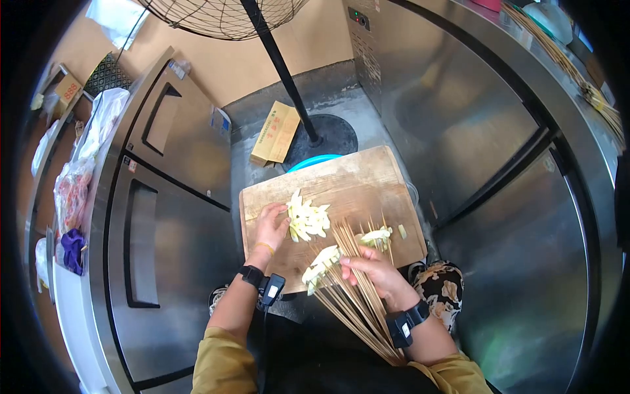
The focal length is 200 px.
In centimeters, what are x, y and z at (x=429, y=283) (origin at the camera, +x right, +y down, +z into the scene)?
(21.0, 16.2, 33.8)

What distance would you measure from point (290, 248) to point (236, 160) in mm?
939

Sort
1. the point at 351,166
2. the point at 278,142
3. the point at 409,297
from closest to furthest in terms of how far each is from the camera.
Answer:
the point at 409,297 < the point at 351,166 < the point at 278,142

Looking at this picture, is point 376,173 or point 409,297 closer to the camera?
point 409,297

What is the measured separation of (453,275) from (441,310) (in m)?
0.072

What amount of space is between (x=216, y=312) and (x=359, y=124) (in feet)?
3.659

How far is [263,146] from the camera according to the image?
0.957 m

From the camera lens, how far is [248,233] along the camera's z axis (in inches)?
22.65

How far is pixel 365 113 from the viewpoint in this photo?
113.2cm

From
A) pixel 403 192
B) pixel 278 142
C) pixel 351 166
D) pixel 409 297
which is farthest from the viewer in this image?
pixel 278 142

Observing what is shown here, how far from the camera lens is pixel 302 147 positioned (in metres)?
1.039

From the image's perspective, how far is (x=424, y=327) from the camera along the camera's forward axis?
10.58 inches

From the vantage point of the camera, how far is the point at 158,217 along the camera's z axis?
0.428 m

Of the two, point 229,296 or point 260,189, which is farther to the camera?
point 260,189

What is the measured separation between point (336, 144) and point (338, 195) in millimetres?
541

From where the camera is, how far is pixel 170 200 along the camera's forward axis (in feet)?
1.584

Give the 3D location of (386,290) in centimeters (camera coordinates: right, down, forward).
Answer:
(10.9, 15.2, 31.3)

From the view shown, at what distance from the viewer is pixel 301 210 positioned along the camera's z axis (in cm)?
54.4

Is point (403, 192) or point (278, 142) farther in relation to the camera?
point (278, 142)

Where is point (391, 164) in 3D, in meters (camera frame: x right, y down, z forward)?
(0.195, -0.107, 0.546)

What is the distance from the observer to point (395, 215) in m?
0.500

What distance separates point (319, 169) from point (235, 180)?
829mm

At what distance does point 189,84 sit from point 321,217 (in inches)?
33.60
